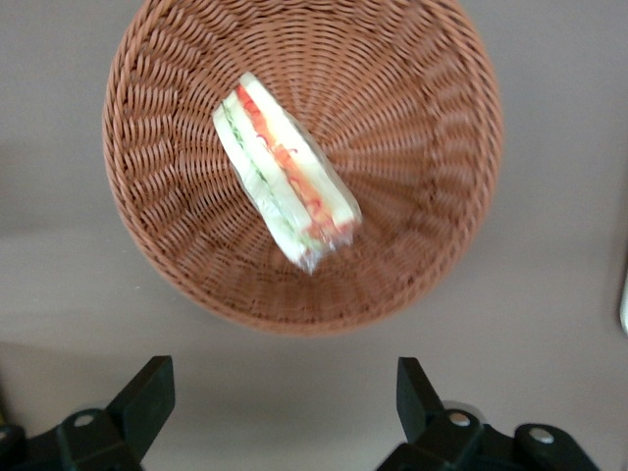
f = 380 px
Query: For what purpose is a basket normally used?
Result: A basket is normally used for holding or carrying items.
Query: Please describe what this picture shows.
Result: The picture shows a wrapped sandwich lying in a round woven basket on a plain grey surface, with two black gripper fingers at the bottom edge.
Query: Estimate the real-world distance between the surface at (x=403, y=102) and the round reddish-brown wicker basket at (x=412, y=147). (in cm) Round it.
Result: approximately 4cm
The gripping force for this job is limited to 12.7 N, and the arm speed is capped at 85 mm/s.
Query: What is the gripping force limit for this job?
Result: The gripping force limit is 12.7 N.
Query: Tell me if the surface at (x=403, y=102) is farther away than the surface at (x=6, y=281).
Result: no
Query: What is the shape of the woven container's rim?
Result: Round
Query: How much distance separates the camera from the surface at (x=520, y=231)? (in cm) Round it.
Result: approximately 35cm
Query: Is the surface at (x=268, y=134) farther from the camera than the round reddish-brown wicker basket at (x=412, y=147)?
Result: no
